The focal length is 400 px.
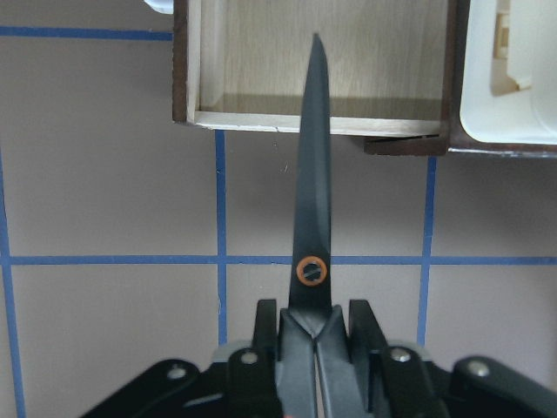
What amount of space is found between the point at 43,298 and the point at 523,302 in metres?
0.563

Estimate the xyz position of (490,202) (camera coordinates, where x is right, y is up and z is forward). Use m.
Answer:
(0.246, 0.007, 0.475)

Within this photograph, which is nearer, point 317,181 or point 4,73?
point 317,181

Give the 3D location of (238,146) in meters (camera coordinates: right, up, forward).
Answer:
(-0.049, 0.068, 0.446)

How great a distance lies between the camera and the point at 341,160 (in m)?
0.455

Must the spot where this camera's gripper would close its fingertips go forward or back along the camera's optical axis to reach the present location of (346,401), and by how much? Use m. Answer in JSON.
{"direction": "back", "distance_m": 0.028}

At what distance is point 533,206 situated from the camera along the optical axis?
1.570ft

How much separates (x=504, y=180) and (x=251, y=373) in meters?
0.461

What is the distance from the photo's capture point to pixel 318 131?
153mm

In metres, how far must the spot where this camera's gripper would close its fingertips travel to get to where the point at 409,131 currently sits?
0.196

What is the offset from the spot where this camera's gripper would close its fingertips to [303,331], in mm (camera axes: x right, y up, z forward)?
(-4, 15, -18)

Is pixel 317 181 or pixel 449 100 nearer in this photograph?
pixel 317 181

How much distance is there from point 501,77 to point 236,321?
1.198 ft

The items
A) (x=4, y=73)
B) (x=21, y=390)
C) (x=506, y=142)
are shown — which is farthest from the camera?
(x=21, y=390)

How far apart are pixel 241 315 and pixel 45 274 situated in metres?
0.222

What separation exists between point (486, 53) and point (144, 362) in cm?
44.7

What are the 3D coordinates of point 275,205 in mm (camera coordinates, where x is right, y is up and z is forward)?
(-8, 3, 455)

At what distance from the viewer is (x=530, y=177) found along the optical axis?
0.474 m

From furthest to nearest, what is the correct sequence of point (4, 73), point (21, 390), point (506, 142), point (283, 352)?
point (21, 390) > point (4, 73) > point (506, 142) > point (283, 352)

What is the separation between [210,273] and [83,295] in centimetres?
14.3

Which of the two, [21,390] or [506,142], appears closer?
[506,142]

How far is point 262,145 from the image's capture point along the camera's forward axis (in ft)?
1.468

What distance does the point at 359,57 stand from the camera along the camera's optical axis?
32.5 cm

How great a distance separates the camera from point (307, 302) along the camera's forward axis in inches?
5.76

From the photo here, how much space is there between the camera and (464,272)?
1.576ft

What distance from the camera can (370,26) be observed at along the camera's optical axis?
323mm

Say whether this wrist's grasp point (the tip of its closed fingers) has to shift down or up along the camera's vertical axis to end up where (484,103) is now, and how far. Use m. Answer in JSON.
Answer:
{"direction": "up", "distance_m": 0.114}
